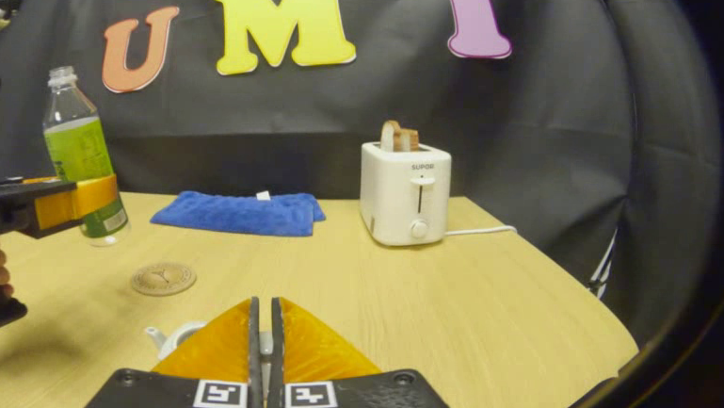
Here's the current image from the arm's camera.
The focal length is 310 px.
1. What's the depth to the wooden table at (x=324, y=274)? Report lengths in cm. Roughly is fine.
41 cm
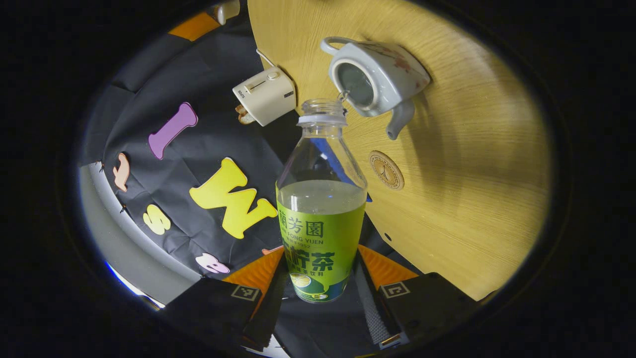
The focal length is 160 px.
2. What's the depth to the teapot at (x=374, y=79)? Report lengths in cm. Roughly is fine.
8 cm
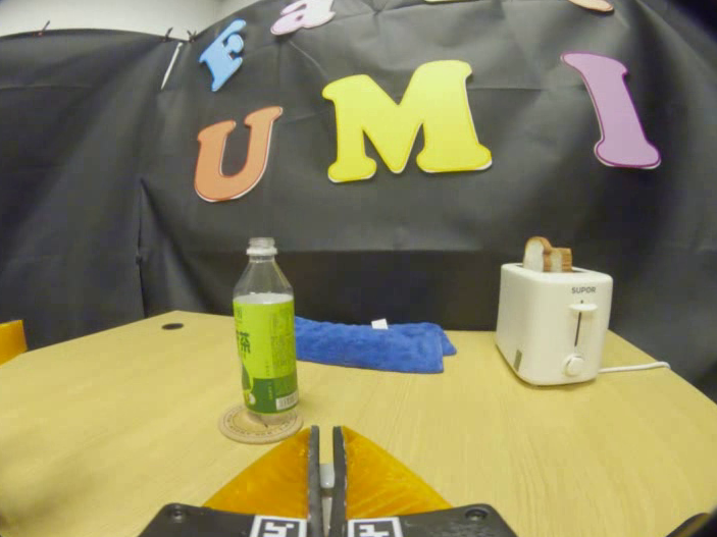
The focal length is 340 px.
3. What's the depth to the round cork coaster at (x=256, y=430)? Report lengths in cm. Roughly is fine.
29 cm
